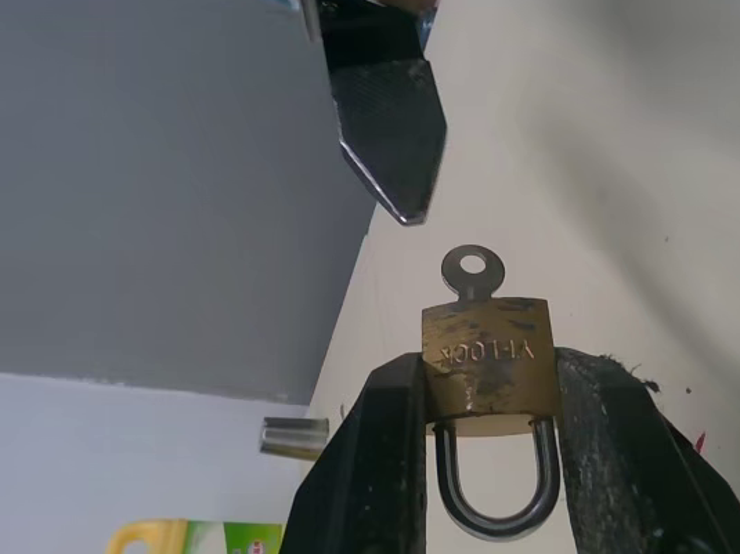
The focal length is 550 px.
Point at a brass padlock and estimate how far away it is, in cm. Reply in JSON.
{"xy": [490, 354], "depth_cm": 9.4}
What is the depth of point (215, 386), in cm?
78.6
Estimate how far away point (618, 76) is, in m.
0.221
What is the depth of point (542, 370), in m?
0.092
